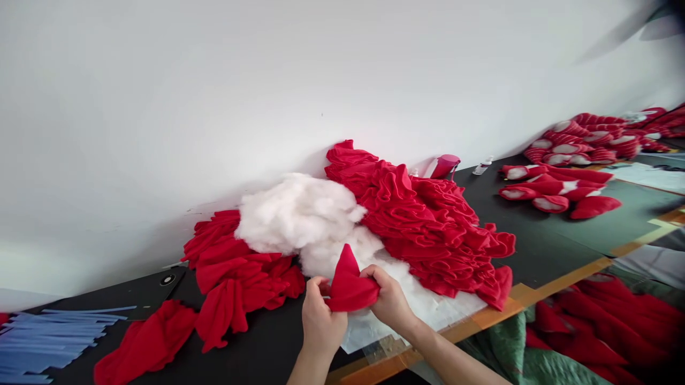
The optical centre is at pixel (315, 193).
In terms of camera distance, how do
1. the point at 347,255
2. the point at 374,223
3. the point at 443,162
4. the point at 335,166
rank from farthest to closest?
the point at 443,162
the point at 335,166
the point at 374,223
the point at 347,255

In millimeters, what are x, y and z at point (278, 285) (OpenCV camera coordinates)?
(-91, 302, 417)

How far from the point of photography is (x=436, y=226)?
366mm

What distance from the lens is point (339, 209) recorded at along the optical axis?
421mm

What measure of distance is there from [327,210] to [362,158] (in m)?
0.262

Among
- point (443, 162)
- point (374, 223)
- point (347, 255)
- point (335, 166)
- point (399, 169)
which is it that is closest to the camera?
point (347, 255)

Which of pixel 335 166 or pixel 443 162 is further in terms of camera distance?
pixel 443 162

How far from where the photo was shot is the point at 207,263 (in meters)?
0.523

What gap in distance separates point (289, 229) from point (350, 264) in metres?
0.184

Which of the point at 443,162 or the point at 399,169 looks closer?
the point at 399,169

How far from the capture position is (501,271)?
18.59 inches

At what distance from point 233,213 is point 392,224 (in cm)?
51.6

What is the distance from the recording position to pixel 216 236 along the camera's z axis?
0.542m

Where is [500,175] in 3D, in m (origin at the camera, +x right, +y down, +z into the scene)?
(0.948, -0.122, 0.862)

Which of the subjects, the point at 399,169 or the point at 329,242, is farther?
the point at 329,242

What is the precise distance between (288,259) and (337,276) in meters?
0.299

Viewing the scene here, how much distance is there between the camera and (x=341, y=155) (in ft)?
1.709

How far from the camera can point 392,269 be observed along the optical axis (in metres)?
0.432

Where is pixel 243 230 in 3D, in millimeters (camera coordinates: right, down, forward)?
(-198, 138, 468)

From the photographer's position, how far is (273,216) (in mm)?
432

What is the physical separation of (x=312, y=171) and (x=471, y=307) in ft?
2.116

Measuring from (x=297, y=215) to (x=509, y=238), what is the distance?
513mm

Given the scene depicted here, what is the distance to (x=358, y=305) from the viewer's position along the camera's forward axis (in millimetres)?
256
